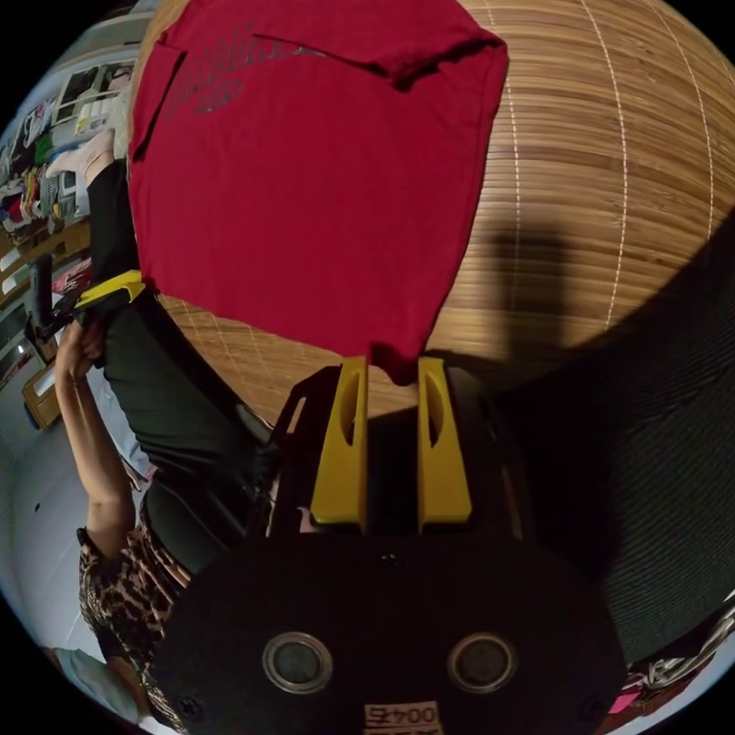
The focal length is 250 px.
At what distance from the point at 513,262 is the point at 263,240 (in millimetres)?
165

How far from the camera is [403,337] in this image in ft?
0.523

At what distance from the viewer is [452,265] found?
121 mm

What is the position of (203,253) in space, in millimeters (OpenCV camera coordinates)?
(-158, -107, 201)

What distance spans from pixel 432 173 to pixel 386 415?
0.179m

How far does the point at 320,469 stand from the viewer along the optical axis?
0.234ft

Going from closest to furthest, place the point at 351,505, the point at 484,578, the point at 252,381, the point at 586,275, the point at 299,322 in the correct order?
the point at 484,578 < the point at 351,505 < the point at 586,275 < the point at 299,322 < the point at 252,381

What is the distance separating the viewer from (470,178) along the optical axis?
0.092 m

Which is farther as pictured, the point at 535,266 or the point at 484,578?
the point at 535,266

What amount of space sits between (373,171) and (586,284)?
0.126m

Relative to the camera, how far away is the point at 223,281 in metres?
0.207

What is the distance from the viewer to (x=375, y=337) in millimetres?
170

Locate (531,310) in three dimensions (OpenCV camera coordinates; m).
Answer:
(0.088, -0.032, 0.116)

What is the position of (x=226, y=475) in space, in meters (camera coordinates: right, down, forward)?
(-0.169, 0.125, 0.260)

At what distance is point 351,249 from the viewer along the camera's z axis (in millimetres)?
141

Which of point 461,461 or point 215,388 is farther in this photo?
point 215,388

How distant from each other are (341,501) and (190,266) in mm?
278

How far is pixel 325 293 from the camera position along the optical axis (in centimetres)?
16.7

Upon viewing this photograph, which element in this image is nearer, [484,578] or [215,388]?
[484,578]

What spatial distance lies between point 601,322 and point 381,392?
0.163 meters

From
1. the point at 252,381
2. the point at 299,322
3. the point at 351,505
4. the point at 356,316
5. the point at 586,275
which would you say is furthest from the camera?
the point at 252,381

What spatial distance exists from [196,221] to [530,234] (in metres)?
0.263

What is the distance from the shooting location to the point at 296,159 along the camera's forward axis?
0.120m
